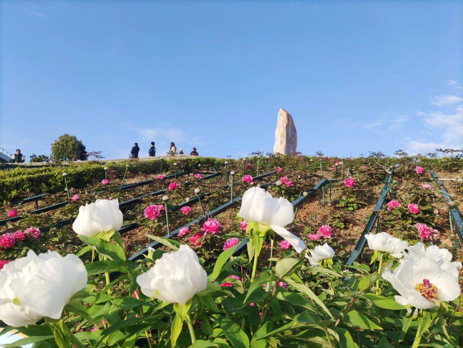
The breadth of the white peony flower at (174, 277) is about 14.0cm.
